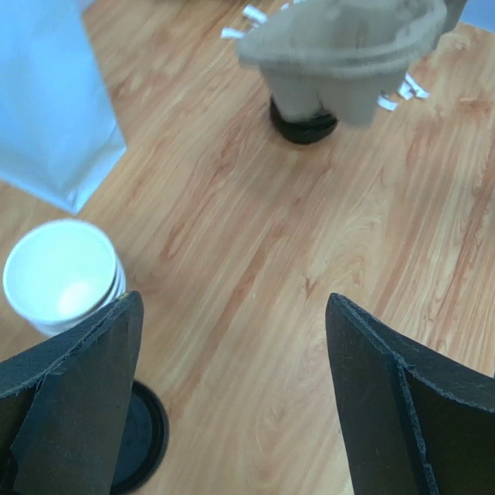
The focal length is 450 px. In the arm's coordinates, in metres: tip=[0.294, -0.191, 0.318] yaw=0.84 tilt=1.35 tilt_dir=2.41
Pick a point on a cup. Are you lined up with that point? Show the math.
Cup: at (63, 277)
Where the gripper would land if it went straight down: (236, 420)
Offset right in the picture: about -0.137 m
Offset up in the picture: about 0.090 m
Picture right, in the arm's axes = (cos(yaw), sin(yaw)) = (cos(0.84), sin(0.84)) = (0.667, 0.745)
Picture up, in the arm's axes = (-sin(yaw), cos(yaw)) = (-0.745, 0.667)
Move = offset right * picture right + offset up * picture up = -0.137 * (0.667, 0.745) + 0.090 * (-0.745, 0.667) = (-0.158, -0.042) m
Goal = tip + move = (0.294, -0.191) + (-0.158, -0.042) = (0.136, -0.233) m
Distance to move = sqrt((-0.158)^2 + (-0.042)^2) = 0.163 m
Lined up (within 0.02 m)? 0.163 >= 0.02, so no
